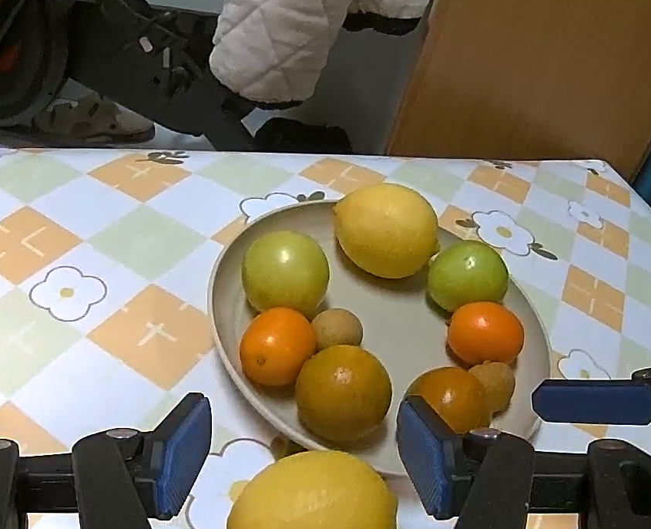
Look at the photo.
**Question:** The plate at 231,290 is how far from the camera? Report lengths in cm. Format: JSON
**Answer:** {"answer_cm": 30.6}

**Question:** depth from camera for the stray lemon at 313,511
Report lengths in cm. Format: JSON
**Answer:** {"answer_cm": 19.0}

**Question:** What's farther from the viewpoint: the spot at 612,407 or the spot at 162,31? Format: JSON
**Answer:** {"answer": "spot at 162,31"}

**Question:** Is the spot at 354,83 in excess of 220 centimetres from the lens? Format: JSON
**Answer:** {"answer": false}

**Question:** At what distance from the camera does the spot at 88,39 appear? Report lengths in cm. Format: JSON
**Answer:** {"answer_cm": 101.0}

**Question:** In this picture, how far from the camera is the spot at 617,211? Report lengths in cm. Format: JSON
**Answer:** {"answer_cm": 54.0}

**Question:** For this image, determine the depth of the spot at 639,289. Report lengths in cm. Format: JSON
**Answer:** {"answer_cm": 44.0}

